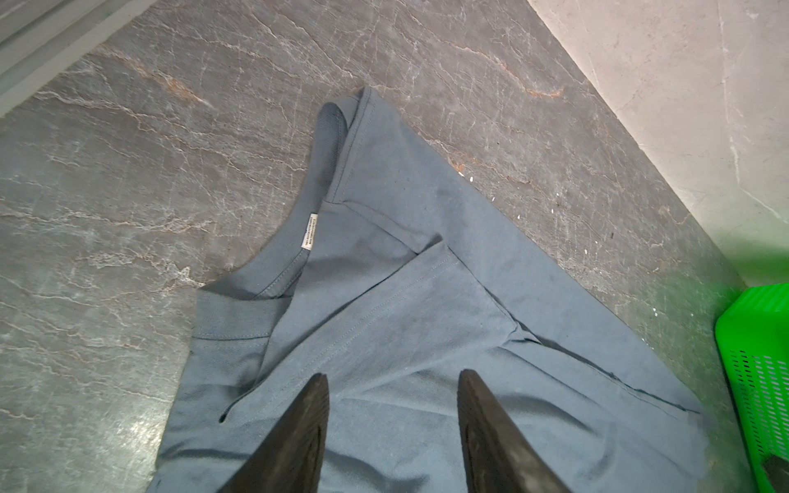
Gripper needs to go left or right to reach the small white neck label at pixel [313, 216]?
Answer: My answer: left.
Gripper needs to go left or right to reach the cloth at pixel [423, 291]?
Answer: My answer: right.
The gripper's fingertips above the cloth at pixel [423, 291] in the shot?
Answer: No.
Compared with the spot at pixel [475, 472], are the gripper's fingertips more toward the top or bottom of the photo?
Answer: The gripper's fingertips are closer to the top edge than the spot at pixel [475, 472].
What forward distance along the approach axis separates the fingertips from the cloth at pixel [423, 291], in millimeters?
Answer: Looks like 141 mm.
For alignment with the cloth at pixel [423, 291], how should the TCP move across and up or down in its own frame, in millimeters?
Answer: Move the gripper 29 mm right and 68 mm down.
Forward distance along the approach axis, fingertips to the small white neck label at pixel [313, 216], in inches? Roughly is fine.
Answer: 6 in from the fingertips.
